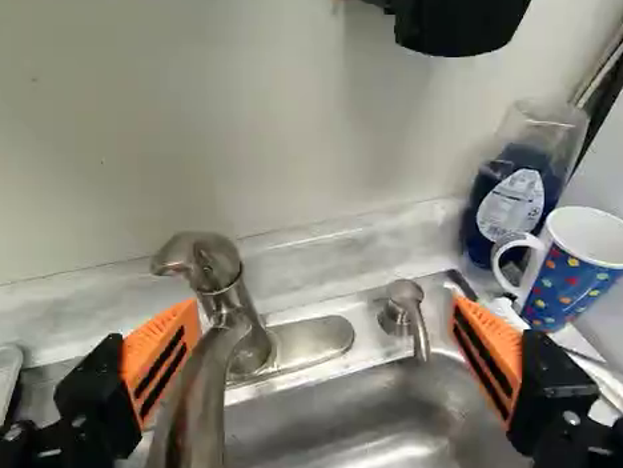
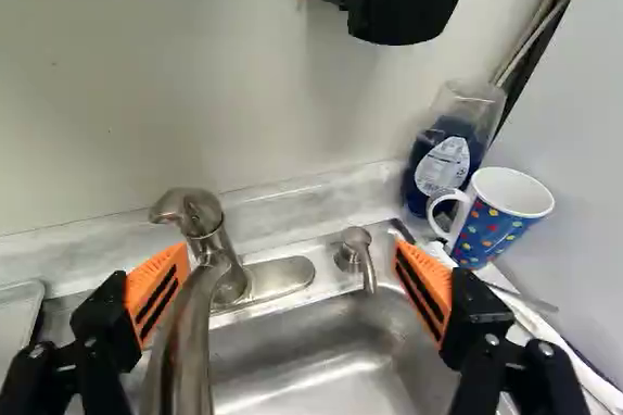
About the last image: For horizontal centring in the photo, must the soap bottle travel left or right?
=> left
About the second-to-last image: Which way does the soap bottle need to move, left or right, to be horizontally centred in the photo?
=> left
